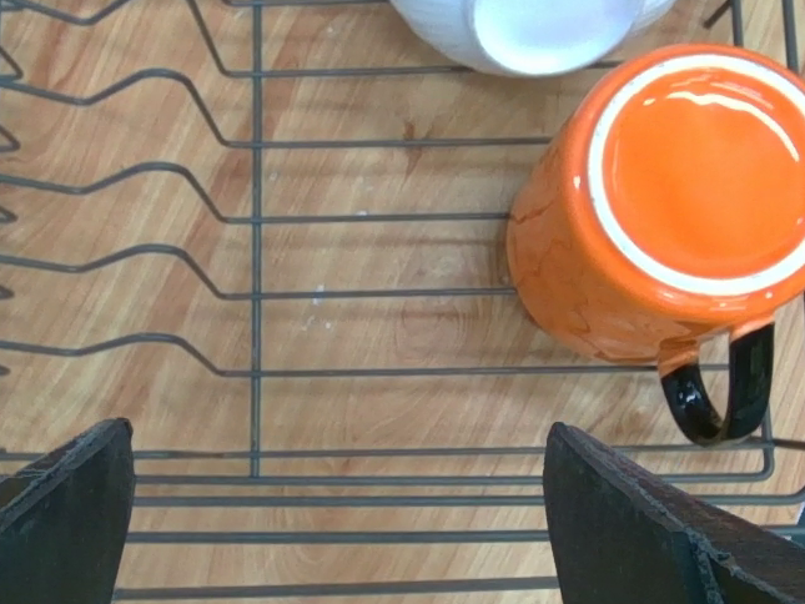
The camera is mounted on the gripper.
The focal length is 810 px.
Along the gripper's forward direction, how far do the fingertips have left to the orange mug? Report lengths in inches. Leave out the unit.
3.7
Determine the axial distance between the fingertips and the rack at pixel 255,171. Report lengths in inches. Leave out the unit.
7.6
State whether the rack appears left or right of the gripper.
left
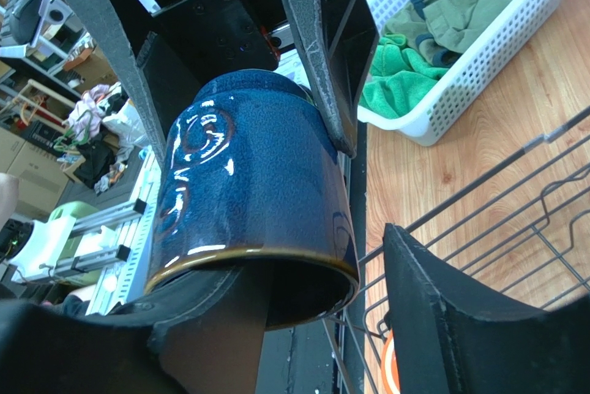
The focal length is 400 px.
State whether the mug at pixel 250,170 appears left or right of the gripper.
left
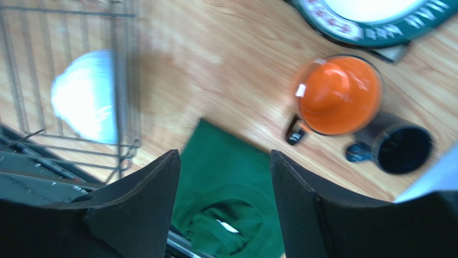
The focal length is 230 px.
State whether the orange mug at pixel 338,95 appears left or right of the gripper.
right
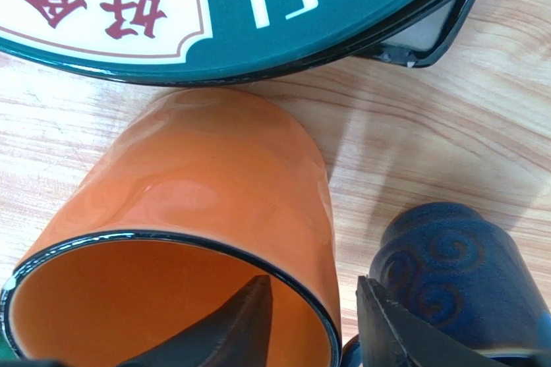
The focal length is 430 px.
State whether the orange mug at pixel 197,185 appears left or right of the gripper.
left
